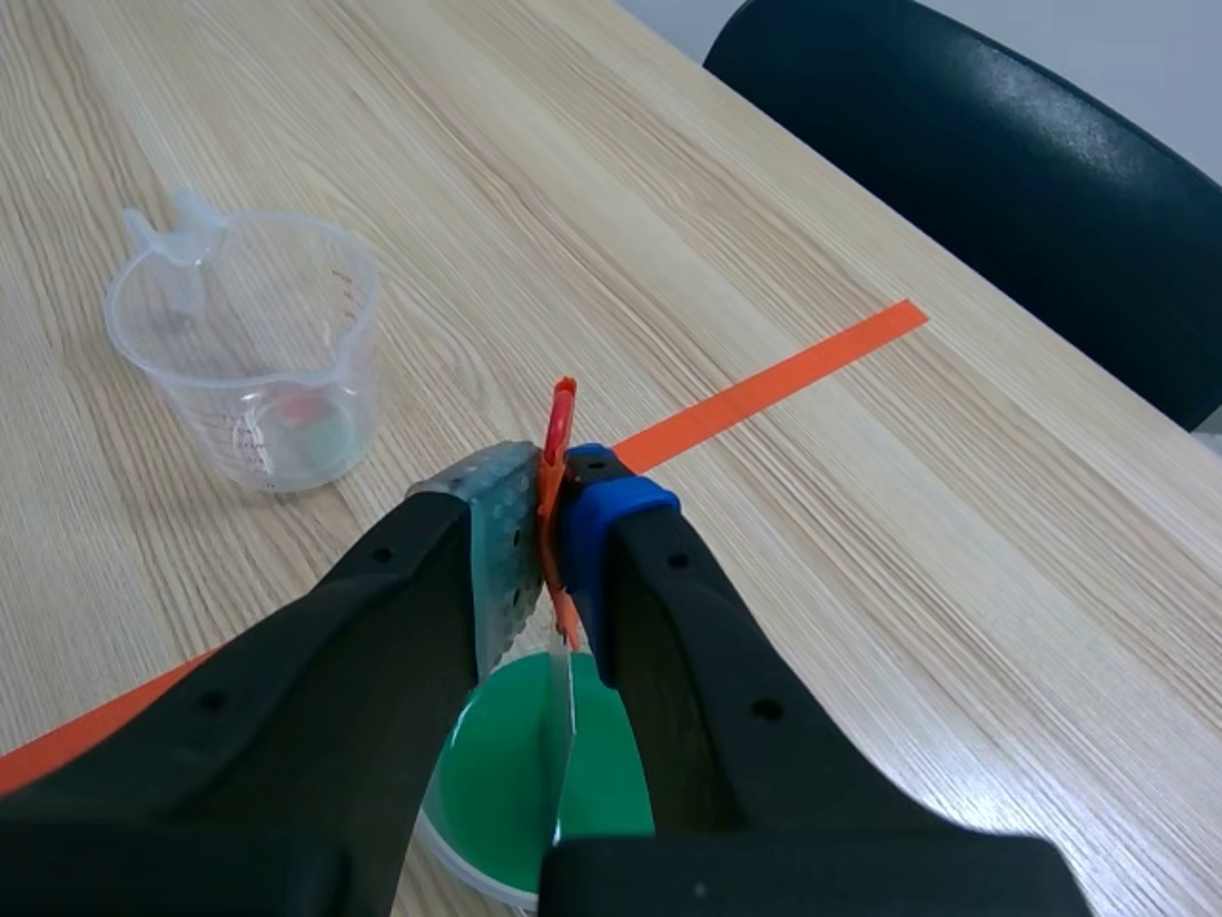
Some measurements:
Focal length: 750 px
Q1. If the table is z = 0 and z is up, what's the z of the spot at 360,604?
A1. ~8.1 inches.

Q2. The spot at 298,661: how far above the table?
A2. ~8.4 inches.

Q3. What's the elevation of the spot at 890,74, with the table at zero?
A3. ~1.7 inches.

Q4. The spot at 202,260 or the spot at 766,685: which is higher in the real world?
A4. The spot at 766,685.

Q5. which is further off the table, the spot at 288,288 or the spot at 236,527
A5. The spot at 288,288.

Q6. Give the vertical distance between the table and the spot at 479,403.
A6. ~0.0 inches.

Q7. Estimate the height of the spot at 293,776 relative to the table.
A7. ~8.2 inches.

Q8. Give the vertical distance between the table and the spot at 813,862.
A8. ~9.2 inches.

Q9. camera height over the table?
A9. ~11.1 inches.

